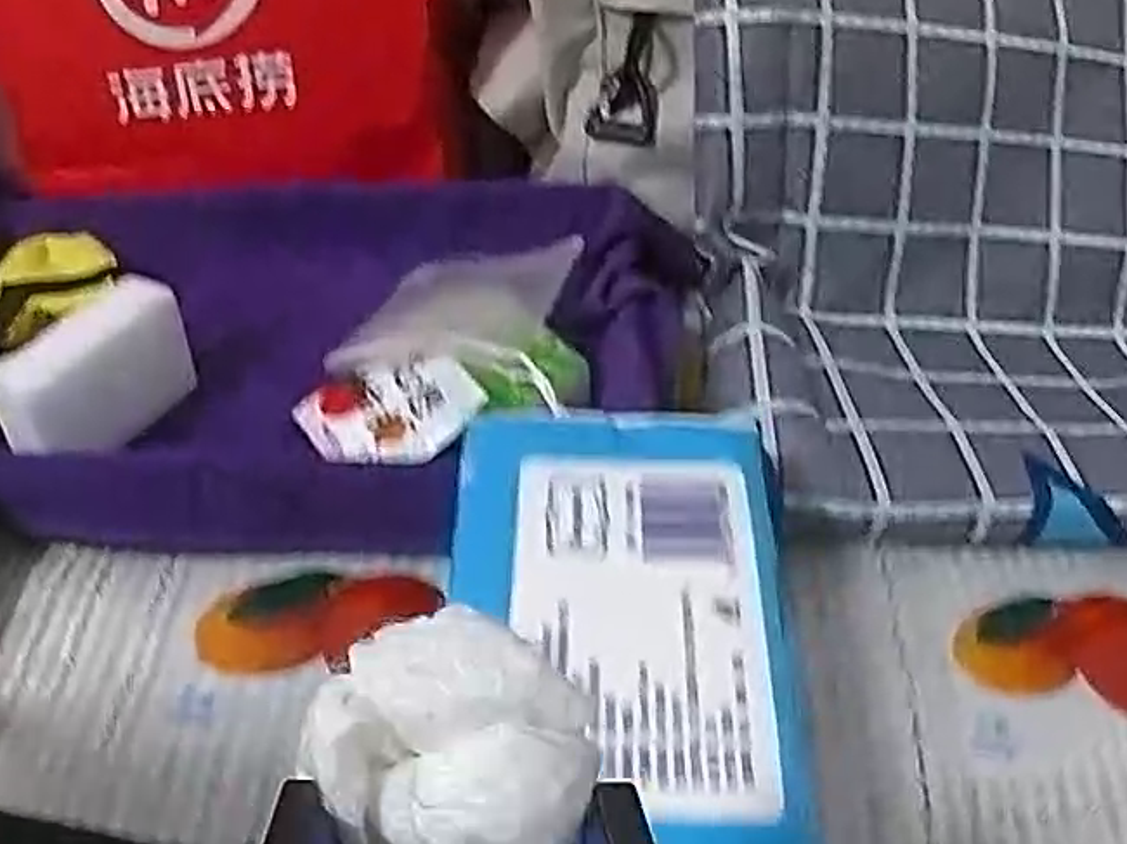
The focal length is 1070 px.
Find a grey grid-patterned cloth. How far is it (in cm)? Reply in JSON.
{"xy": [961, 80], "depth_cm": 37.9}
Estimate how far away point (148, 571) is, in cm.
36.7
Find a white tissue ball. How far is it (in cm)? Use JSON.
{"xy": [489, 806], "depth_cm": 11.4}
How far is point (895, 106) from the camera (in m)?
0.383
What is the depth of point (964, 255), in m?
0.414
